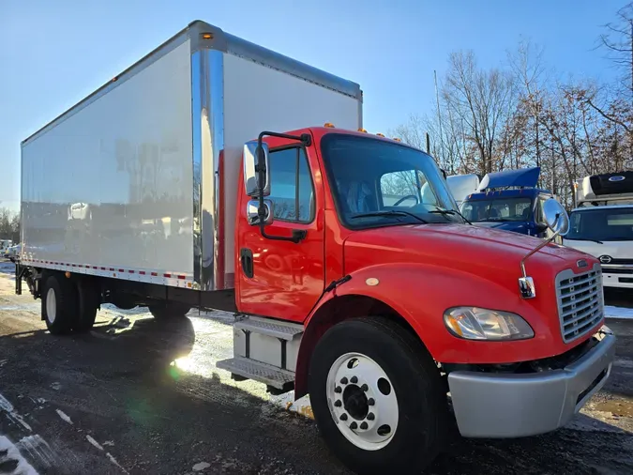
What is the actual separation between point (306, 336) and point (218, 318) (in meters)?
6.15

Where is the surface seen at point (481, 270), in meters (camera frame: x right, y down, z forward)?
(0.97, 0.19, 2.69)

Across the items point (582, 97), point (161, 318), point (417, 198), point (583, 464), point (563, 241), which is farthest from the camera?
point (582, 97)

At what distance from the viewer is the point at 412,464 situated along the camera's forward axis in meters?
2.69

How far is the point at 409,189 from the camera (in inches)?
155

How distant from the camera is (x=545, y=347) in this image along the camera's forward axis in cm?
253

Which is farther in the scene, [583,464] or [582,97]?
[582,97]

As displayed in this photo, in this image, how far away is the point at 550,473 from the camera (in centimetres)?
305

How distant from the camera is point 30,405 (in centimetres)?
455

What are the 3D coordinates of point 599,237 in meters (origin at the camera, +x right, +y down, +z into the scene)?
(6.22, 0.01, 10.10)

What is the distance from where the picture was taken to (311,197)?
356 cm

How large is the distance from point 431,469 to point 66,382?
13.9 feet

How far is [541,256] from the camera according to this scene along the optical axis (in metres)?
2.79

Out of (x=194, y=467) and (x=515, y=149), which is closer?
(x=194, y=467)

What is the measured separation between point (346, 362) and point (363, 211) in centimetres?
113

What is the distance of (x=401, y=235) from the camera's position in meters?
3.14

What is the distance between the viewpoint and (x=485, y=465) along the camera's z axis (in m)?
3.17

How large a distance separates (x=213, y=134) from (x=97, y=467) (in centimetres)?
280

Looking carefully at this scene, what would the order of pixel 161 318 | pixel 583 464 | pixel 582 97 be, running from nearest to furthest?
pixel 583 464
pixel 161 318
pixel 582 97

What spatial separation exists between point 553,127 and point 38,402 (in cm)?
2304

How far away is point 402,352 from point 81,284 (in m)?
6.46

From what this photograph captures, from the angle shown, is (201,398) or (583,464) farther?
(201,398)

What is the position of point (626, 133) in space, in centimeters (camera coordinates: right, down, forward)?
(1295, -432, 1920)
